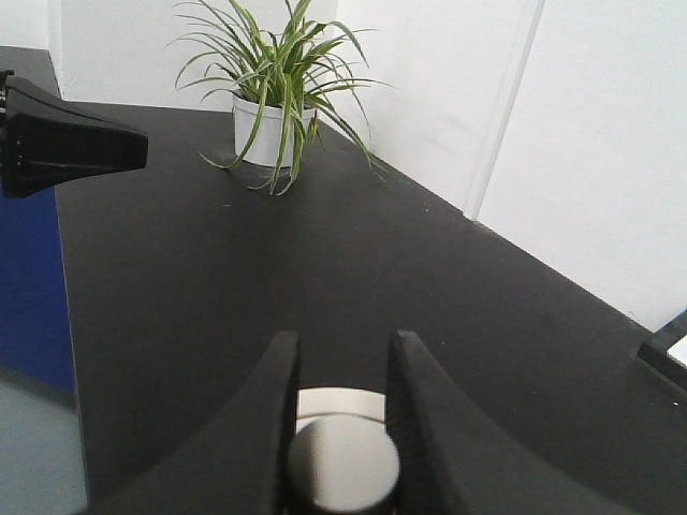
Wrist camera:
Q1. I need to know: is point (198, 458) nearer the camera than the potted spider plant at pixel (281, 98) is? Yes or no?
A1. yes

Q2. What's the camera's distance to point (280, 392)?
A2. around 0.091 meters

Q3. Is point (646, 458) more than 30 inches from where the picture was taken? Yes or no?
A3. no

